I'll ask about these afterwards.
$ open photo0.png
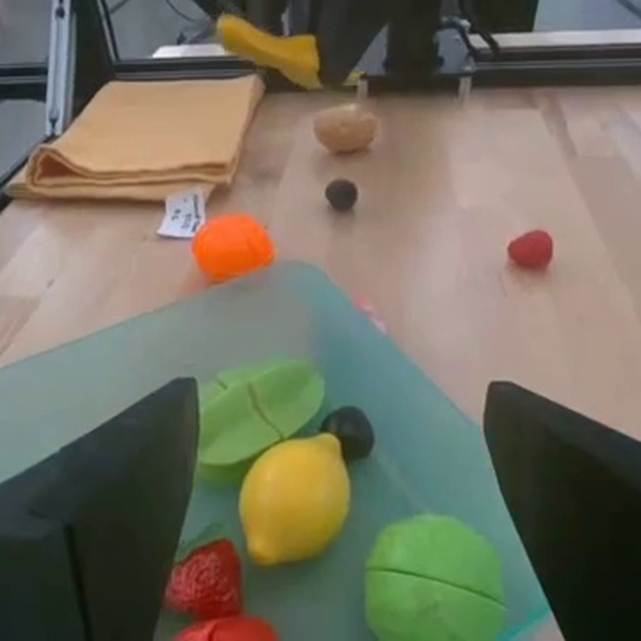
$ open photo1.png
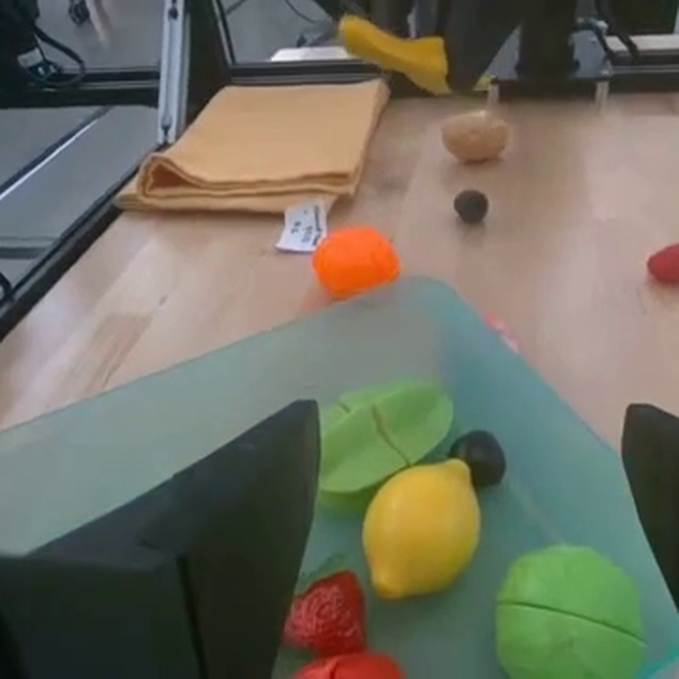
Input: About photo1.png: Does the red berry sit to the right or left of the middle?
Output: Right.
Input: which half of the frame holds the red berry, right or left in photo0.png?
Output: Right.
